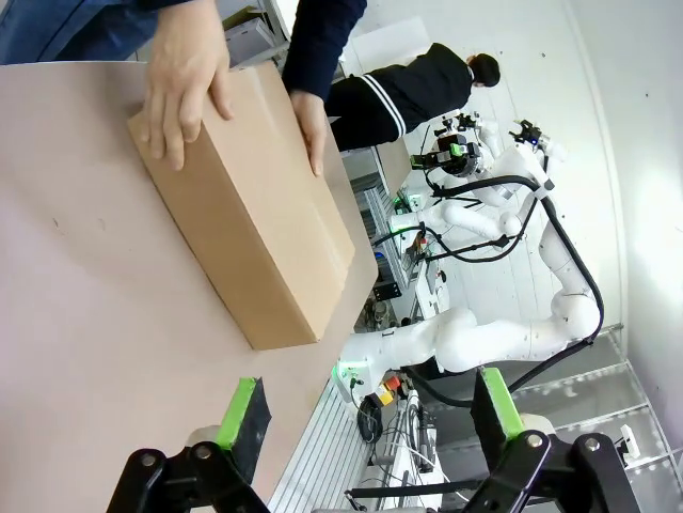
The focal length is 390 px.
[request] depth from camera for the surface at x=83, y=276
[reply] 30.4 cm
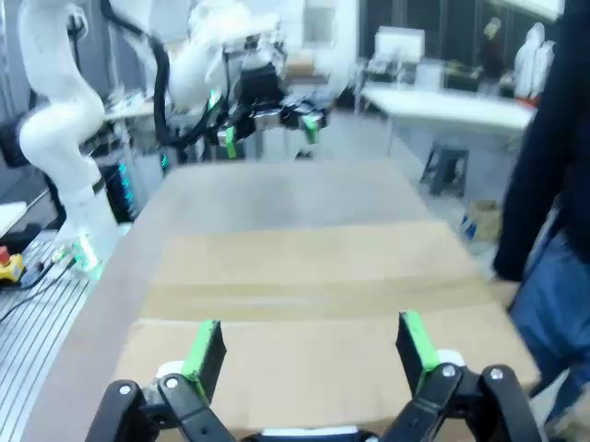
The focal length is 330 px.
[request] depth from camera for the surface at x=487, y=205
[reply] 190.3 cm
